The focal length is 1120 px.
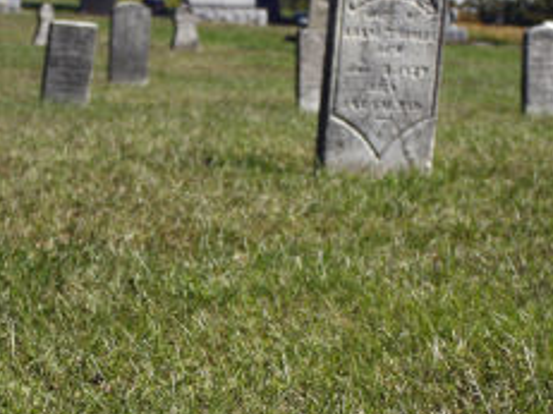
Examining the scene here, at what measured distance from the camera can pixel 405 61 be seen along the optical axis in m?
8.28

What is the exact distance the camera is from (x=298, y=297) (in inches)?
180

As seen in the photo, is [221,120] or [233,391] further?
[221,120]

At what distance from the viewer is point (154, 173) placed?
25.3 feet

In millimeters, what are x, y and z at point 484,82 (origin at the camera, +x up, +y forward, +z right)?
(2256, 20596, 3765)

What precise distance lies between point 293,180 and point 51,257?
9.22 ft

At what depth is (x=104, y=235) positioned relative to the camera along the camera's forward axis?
18.4 ft

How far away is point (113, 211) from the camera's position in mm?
6256

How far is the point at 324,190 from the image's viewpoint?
723 cm

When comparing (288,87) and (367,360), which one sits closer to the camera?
(367,360)

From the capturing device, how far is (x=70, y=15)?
3694 cm

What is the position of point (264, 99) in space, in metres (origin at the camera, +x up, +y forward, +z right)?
(1.44, 15.03, -0.17)

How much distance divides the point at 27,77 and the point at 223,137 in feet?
25.7

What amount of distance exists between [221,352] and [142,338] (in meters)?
0.31

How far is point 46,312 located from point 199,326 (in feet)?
2.06

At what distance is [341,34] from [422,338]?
4445mm

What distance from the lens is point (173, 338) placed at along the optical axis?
12.8 ft

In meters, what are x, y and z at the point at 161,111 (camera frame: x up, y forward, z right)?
(1.07, 12.50, -1.29)

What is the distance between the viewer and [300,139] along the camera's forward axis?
10.1m

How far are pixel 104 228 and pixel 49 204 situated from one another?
75 centimetres

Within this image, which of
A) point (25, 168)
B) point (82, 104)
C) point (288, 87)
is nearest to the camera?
point (25, 168)

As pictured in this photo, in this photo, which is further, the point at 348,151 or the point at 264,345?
the point at 348,151

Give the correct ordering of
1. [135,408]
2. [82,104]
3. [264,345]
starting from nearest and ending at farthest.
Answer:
[135,408], [264,345], [82,104]
